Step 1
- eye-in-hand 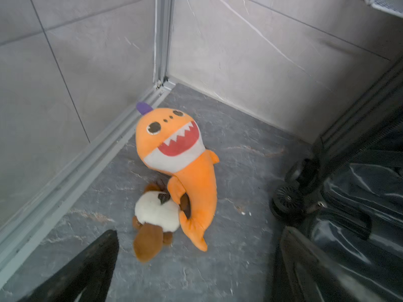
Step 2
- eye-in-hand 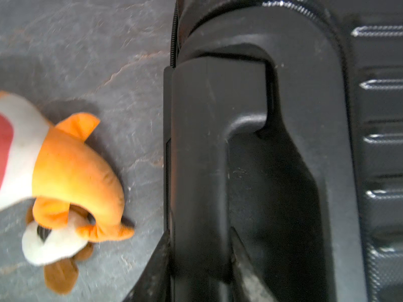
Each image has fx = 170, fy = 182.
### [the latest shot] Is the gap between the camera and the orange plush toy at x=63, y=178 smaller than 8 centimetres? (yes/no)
No.

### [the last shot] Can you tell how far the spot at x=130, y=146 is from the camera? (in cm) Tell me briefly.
Looks like 24.3 centimetres.

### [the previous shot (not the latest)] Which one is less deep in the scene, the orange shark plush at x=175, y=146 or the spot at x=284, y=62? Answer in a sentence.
The orange shark plush at x=175, y=146 is in front.

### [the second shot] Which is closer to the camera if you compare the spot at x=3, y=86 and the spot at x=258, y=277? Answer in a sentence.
It looks like the spot at x=258, y=277 is nearer.

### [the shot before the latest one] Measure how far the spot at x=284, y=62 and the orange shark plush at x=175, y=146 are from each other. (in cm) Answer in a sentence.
It's about 33.9 centimetres.

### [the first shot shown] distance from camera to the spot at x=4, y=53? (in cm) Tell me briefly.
Around 18.7 centimetres.

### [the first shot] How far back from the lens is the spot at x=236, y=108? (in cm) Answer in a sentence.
That's 50.4 centimetres.

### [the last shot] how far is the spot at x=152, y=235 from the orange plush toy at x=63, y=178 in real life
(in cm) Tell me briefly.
About 13.4 centimetres, straight-line.

